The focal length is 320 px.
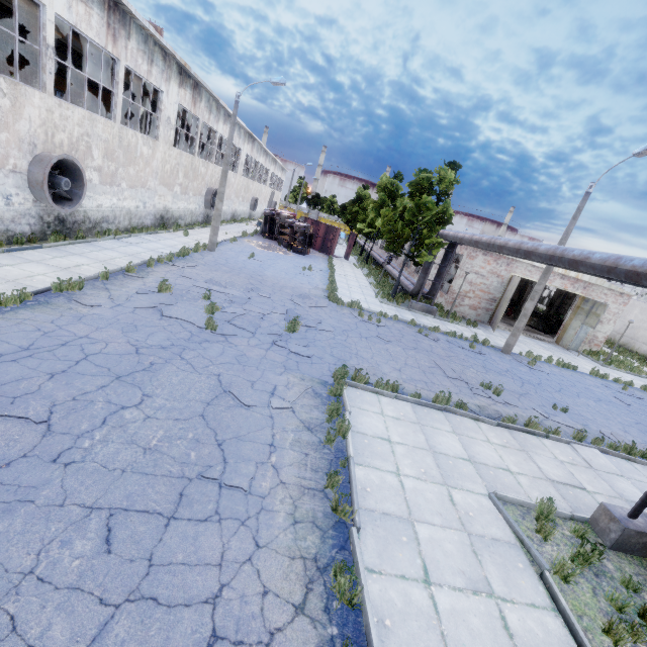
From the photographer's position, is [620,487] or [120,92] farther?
[120,92]

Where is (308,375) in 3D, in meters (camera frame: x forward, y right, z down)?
(9.14, -0.41, 1.47)

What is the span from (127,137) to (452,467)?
809 inches

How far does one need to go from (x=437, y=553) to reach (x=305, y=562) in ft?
7.03

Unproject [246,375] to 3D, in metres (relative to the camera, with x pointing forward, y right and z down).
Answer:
(8.21, -1.96, 1.32)

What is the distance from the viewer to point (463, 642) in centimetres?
398

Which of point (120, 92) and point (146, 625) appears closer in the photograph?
point (146, 625)

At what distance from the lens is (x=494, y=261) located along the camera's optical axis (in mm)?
22781

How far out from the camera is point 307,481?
5.61 m

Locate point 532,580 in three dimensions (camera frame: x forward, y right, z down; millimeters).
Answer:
(5055, 3262, 4020)

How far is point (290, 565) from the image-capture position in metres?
4.24

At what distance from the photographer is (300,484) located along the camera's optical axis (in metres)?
5.51

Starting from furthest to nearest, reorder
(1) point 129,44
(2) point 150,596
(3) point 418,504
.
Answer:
(1) point 129,44, (3) point 418,504, (2) point 150,596

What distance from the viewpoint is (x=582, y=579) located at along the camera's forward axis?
5.34m

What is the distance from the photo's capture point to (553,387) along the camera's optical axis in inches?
572

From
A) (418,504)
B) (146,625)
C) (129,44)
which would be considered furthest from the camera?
(129,44)

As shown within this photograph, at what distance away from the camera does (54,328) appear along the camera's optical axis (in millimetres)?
7750

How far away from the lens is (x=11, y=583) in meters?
3.30

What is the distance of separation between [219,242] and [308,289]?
9714 mm

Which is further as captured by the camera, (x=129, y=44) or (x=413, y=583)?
(x=129, y=44)

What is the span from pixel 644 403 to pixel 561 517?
15.0 metres

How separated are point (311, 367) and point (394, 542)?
17.4ft

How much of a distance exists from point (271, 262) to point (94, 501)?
19849mm
